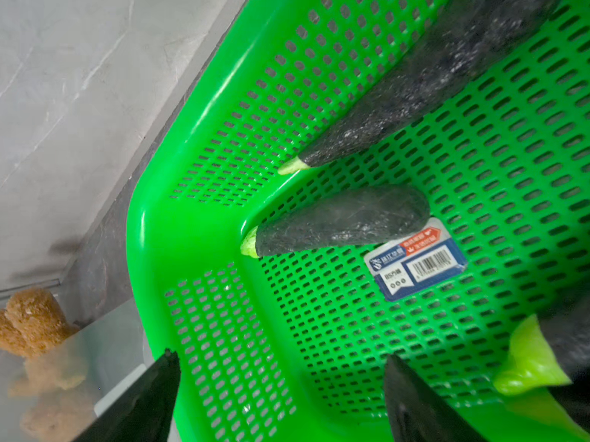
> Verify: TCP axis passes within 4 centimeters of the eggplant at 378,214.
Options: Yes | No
No
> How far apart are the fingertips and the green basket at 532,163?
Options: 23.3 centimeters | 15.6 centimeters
15.6 centimeters
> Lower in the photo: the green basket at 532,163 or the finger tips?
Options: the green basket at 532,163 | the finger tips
the finger tips
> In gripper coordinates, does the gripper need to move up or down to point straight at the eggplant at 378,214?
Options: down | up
up
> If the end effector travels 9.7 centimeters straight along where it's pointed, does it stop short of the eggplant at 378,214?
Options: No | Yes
No
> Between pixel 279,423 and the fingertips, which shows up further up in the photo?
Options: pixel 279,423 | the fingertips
the fingertips
